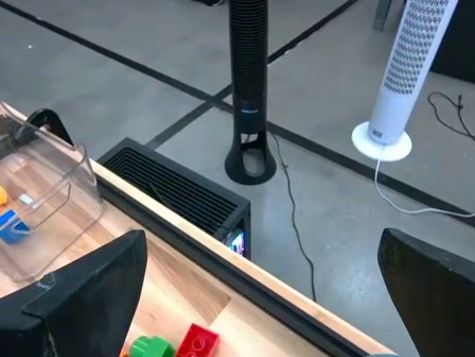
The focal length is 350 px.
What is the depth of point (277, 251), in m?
1.392
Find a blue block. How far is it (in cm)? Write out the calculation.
Location: (14, 233)
Edge pixels: (0, 237), (19, 219)
Span in the image = √((19 - 0)² + (237 - 219)²) = 26 px
Physical span ≈ 2.6 cm
Depth = focal length · physical span / span in the image = 350 · 2.6 / 26 = 35.0 cm
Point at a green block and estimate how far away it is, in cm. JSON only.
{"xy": [151, 352], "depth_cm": 33.3}
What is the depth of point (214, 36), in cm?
256.5
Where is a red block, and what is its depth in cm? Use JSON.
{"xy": [193, 356], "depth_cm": 34.0}
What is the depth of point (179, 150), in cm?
178.2
